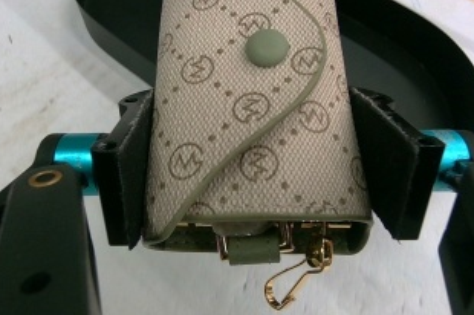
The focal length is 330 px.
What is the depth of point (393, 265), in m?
0.172
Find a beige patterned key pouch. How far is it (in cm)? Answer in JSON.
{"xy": [256, 175], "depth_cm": 8.8}
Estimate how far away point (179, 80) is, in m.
0.100
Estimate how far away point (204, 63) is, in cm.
10.1
